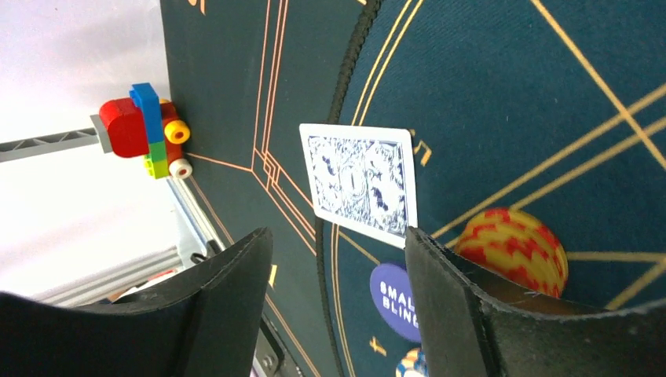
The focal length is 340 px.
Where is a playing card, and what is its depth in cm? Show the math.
Position in the image: (359, 160)
Opposite edges: (355, 126), (362, 233)
Size in the image = sqrt((362 - 355)^2 + (233 - 126)^2) = 107 px
Physical size: about 6.3 cm
Distance from the camera = focal length * physical size / size in the image = 340 * 6.3 / 107 = 20.0 cm
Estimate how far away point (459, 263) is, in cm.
10.0
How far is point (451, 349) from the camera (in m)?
0.089
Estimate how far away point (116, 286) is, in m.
0.698
